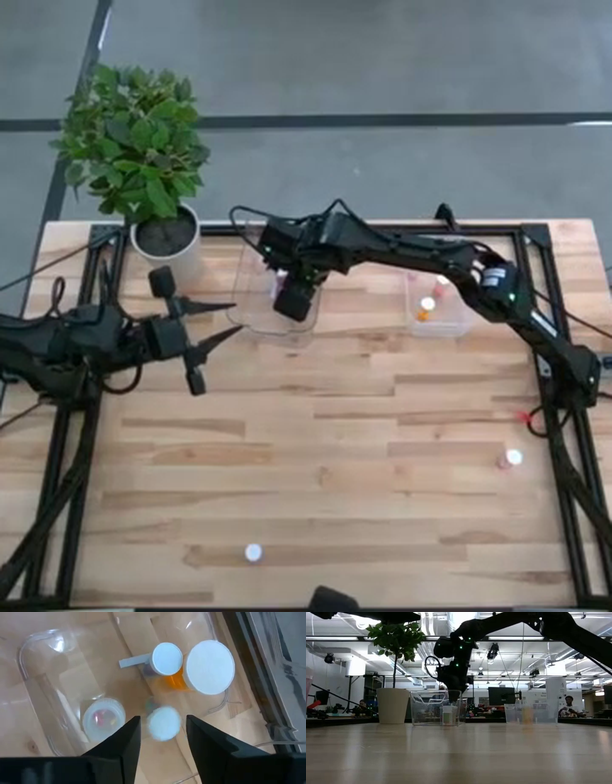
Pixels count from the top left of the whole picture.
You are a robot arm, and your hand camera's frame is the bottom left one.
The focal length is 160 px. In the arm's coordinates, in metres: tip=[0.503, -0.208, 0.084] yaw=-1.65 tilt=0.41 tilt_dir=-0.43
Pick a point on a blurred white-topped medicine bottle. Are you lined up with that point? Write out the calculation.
Blurred white-topped medicine bottle: pixel (164, 723)
Spot straight below the gripper: (164, 722)
Gap right in the image ≈ 0.000 m
Gap up in the image ≈ -0.001 m
Image right, in the arm's axes = (cos(yaw), sin(yaw)) = (cos(-1.65), sin(-1.65)) = (-0.079, -0.997)
Image up, in the arm's axes = (-sin(yaw), cos(yaw)) = (0.997, -0.079)
Move = gap right × image right + gap up × image up = 0.000 × (-0.079, -0.997) + (-0.001) × (0.997, -0.079) = (-0.001, 0.000) m
Goal = tip + move = (0.503, -0.208) + (-0.001, 0.000) = (0.502, -0.208) m
Distance to move = √((-0.001)² + 0.000²) = 0.001 m
Lined up (within 0.02 m)? 0.001 < 0.02, so yes
